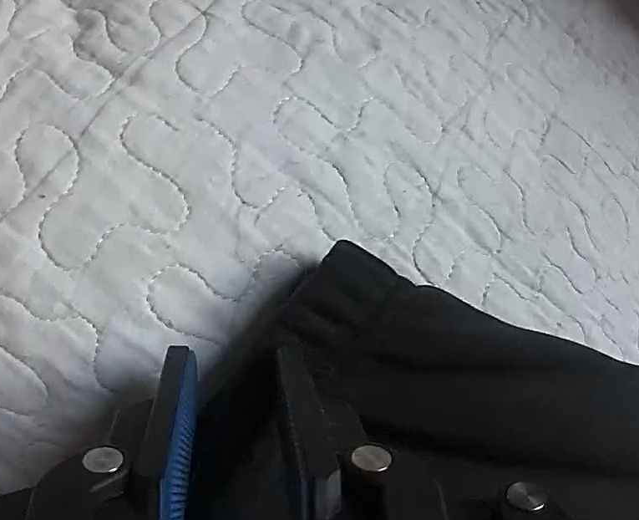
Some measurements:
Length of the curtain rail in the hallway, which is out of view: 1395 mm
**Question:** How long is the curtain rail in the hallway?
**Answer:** The curtain rail in the hallway is 1395 mm long.

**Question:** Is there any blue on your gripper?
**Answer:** Yes, one of my gripper's fingers has a blue inner pad.

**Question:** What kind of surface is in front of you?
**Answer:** It is a white quilted fabric surface, like a bedspread or mattress cover.

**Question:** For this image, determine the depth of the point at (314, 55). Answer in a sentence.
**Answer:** It's about 16.8 cm away.

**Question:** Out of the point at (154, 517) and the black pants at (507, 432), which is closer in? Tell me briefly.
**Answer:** The point at (154, 517).

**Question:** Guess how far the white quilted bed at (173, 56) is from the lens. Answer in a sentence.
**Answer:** It's about 14.9 cm away.

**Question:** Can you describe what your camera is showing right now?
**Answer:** My gripper is at the bottom of the view, next to a piece of black fabric that looks like a garment, lying on a white quilted surface with wavy stitching.

